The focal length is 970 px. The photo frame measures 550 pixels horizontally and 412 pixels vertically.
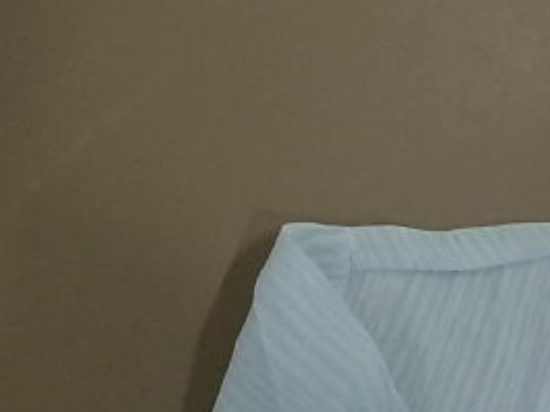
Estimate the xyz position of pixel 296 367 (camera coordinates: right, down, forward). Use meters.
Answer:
(0.007, 0.053, 0.321)

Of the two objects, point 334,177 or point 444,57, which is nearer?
point 334,177

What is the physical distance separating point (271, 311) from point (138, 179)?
0.062 meters

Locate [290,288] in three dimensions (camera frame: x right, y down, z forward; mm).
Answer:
(5, 28, 326)

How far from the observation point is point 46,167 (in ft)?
1.012

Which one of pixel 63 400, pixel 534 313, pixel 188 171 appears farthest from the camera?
pixel 534 313

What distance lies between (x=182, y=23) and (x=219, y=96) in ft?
0.095

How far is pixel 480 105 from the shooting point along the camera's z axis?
37.2cm

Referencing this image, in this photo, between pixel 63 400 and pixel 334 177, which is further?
pixel 334 177

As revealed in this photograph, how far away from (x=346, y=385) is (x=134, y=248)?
0.276 ft

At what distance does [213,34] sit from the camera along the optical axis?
0.340m

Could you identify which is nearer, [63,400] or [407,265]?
[63,400]

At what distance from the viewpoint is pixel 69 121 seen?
1.032 ft

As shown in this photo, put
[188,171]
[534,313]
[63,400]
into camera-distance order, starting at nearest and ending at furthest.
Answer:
[63,400]
[188,171]
[534,313]

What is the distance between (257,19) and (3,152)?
0.336ft

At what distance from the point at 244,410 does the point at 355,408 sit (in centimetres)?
3.9

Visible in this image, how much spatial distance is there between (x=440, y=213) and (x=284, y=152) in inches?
2.50

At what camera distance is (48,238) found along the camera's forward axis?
304 millimetres

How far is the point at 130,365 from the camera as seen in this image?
0.303m

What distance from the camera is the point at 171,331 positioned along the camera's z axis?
12.21 inches

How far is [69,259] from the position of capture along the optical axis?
304 millimetres

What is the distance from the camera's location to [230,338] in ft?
1.040

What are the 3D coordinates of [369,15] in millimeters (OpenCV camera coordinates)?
(36, -72, 364)
